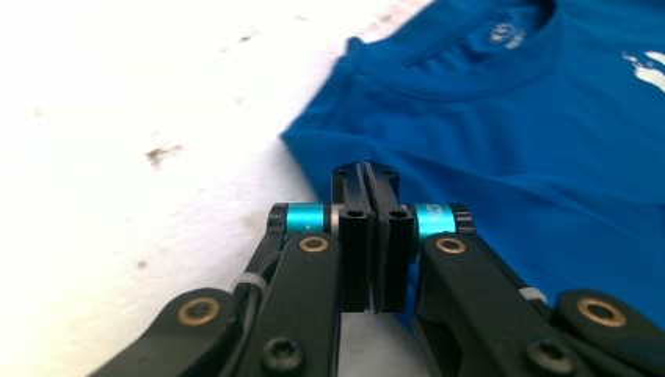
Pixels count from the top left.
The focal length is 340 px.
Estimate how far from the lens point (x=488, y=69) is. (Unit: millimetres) 156 mm.
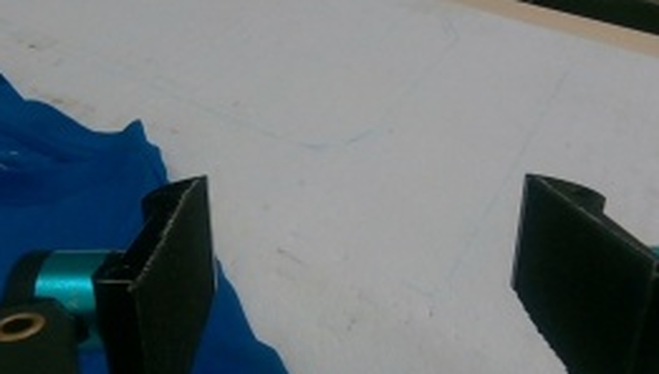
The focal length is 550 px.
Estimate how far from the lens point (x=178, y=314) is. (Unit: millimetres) 85 mm.
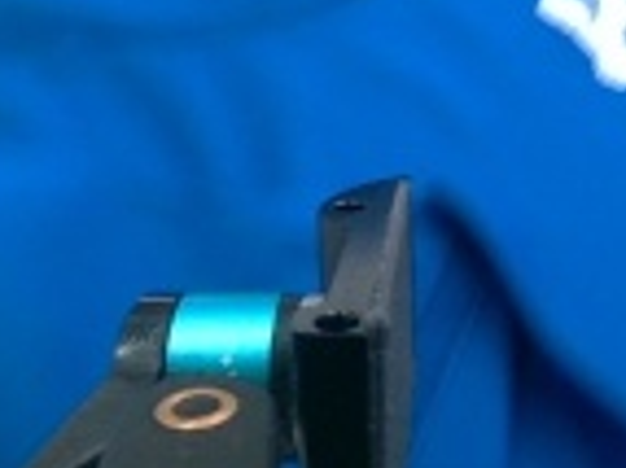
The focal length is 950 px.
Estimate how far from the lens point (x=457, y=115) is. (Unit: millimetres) 205 mm.
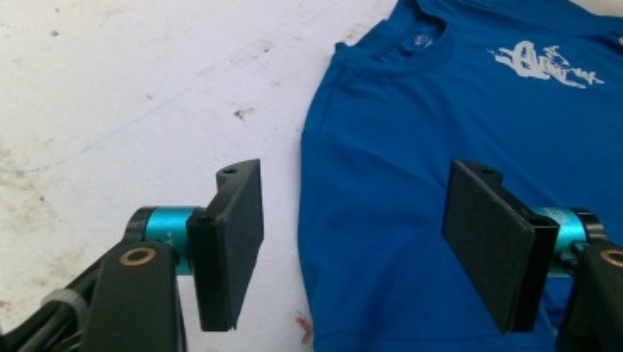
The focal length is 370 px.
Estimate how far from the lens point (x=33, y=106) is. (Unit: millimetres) 223 mm.
